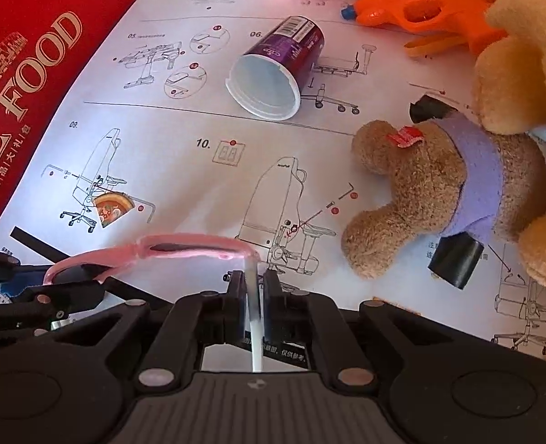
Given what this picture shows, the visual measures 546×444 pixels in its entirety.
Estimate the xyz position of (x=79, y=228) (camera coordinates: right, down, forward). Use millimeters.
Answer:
(-129, 6, 201)

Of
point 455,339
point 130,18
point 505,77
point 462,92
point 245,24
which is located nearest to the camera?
point 455,339

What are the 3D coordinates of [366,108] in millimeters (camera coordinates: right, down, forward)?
(61, -72, 204)

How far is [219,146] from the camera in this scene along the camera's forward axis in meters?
0.210

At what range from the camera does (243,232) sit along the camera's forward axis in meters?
0.188

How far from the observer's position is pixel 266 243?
18.4 cm

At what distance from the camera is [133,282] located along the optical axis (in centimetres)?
17.6

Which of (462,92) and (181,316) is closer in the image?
(181,316)

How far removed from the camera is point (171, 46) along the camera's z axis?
0.252 m

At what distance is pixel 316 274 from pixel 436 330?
10.1cm

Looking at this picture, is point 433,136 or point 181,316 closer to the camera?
point 181,316

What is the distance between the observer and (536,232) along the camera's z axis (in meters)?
0.114

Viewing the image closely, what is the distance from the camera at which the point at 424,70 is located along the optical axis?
207 mm

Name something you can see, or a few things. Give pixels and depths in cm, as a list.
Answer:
- orange toy pistol (424, 11): 18.6 cm
- purple cup (274, 70): 17.5 cm

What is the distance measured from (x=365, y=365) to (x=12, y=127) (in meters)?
0.333

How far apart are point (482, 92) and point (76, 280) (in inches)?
8.65

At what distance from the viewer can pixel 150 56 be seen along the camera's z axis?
9.98 inches

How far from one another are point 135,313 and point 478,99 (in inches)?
6.08
